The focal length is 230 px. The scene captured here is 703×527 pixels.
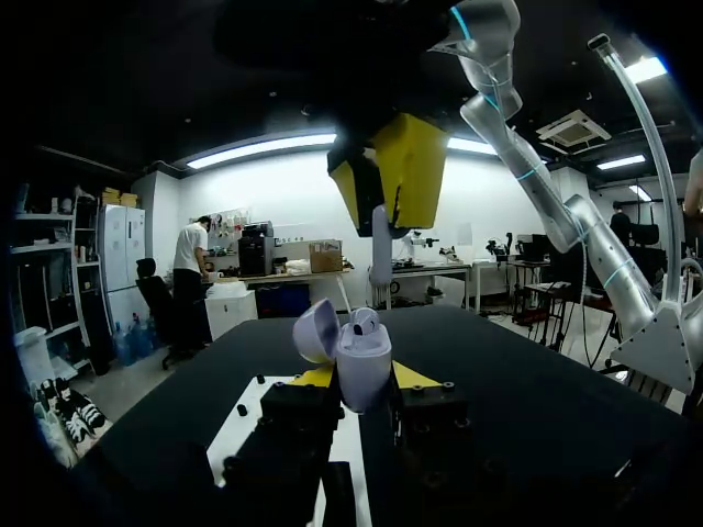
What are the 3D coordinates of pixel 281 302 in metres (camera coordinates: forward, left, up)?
(2.655, 1.035, -0.313)

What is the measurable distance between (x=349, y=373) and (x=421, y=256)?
282.2 cm

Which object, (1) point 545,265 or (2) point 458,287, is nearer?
(1) point 545,265

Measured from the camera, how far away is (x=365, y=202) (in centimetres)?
9.7

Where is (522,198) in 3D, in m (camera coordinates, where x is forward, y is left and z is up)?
(3.243, -2.712, 1.377)

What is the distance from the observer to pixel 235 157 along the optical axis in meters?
2.849

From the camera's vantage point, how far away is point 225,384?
287mm

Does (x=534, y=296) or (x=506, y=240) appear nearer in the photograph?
(x=534, y=296)

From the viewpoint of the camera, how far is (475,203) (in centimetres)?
317.4

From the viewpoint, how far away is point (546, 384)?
0.738ft

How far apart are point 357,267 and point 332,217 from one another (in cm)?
75.5

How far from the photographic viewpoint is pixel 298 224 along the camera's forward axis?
3010 millimetres

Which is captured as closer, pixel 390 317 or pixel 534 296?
pixel 390 317

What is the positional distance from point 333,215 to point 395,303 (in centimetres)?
143.1

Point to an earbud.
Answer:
(366, 318)

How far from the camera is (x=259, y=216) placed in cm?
296.1

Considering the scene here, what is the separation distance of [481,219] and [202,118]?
4.502m

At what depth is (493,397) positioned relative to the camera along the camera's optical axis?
0.234 m
